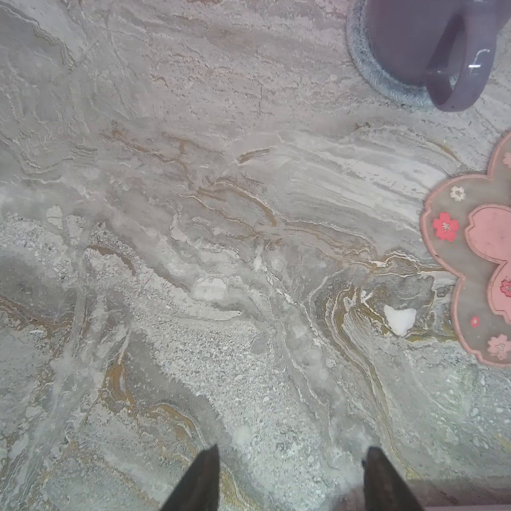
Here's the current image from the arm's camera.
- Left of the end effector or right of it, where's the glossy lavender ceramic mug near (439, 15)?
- Right
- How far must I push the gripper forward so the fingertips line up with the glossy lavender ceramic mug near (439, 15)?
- 144 mm
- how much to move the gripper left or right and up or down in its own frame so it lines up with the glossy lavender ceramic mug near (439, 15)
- 77 mm right and 117 mm up
